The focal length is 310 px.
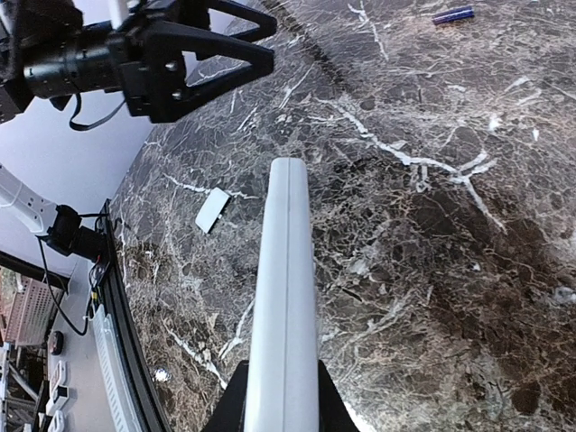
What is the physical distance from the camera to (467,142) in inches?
7.18

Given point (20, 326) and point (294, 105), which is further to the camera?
point (20, 326)

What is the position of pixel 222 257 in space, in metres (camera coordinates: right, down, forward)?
(-0.065, 0.041, 0.301)

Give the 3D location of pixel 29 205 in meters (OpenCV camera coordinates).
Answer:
(-0.452, -0.019, 0.410)

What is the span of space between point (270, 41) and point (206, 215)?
0.31 metres

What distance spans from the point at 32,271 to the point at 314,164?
0.87m

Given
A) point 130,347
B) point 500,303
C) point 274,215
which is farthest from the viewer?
point 130,347

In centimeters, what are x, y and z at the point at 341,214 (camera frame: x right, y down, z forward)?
(4.0, -0.1, 23.0)

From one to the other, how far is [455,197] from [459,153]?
3.3 cm

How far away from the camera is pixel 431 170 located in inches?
7.61

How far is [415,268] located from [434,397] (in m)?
0.08

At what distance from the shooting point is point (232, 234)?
11.98 inches

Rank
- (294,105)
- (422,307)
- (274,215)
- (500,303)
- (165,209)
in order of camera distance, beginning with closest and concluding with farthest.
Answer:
(274,215) < (500,303) < (422,307) < (294,105) < (165,209)

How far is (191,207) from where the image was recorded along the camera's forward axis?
1.263 feet

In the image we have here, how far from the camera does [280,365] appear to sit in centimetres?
6.5

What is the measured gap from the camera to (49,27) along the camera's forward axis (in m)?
0.14

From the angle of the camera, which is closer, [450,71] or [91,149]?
[450,71]

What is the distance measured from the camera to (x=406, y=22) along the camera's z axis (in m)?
0.27

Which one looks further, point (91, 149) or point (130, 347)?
point (91, 149)

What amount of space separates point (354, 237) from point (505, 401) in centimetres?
14.5

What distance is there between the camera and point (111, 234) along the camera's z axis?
1.922 ft

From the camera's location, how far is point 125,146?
71.4 centimetres

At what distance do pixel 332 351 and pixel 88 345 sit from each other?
20.18 inches
